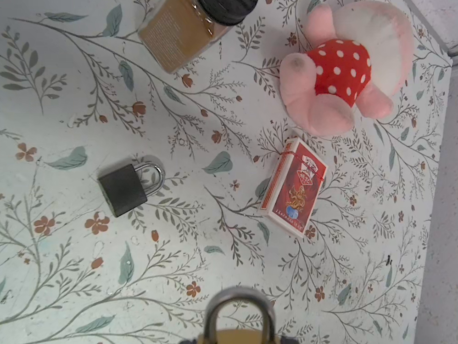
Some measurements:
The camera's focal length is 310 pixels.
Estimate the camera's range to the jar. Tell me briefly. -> Around 0.187 m.
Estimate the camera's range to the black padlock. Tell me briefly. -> Around 0.245 m.
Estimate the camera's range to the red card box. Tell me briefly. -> Around 0.339 m.
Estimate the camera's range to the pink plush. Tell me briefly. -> Around 0.321 m.
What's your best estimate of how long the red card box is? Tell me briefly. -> Approximately 0.091 m.
